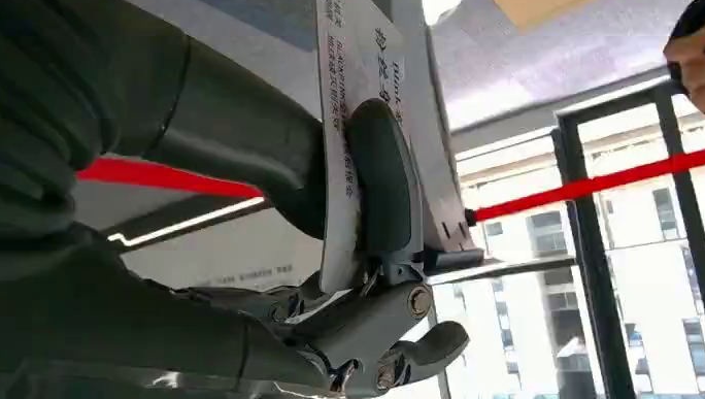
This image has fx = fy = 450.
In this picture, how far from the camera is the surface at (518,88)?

2844 millimeters

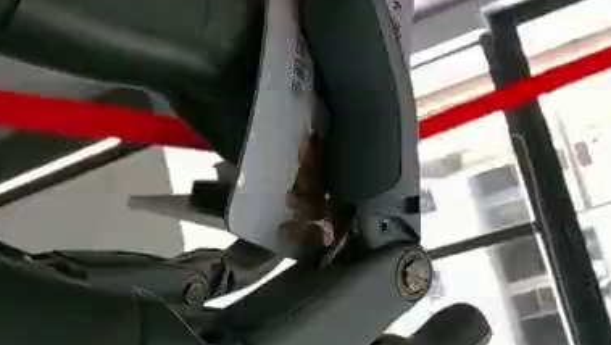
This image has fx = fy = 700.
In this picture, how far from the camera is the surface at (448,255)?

3839 millimeters

